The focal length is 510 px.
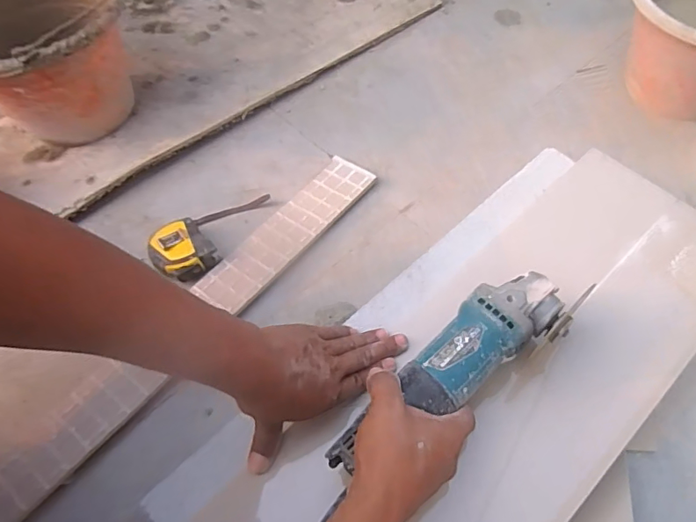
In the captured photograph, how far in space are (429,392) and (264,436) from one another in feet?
0.50

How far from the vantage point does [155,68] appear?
0.88 meters

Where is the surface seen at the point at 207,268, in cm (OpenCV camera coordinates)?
(-17.0, 1.1, 65.8)

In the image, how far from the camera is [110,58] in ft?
2.31

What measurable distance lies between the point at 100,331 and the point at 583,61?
828 mm

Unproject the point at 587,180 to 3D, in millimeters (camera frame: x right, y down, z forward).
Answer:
(289, -97, 590)

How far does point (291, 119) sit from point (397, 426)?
0.56 m

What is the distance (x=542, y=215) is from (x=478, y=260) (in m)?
0.10

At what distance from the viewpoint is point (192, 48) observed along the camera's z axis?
904 mm

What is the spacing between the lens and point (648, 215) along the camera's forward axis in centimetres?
55.5

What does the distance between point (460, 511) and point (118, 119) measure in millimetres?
699

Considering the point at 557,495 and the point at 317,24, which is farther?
the point at 317,24

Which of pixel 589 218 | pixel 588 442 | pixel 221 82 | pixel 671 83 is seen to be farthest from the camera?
pixel 221 82

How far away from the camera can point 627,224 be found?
1.810ft

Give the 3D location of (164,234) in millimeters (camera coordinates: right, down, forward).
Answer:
(-224, -31, 671)

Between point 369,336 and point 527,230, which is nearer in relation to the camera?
point 369,336

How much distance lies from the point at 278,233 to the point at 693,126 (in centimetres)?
63.7

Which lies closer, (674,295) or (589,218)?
(674,295)

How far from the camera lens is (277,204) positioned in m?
0.73

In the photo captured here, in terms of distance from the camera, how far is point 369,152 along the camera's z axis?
2.522 feet

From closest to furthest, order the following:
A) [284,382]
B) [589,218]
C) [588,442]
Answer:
[284,382]
[588,442]
[589,218]

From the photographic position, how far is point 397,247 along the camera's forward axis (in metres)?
0.67

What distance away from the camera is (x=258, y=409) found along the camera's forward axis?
419 millimetres
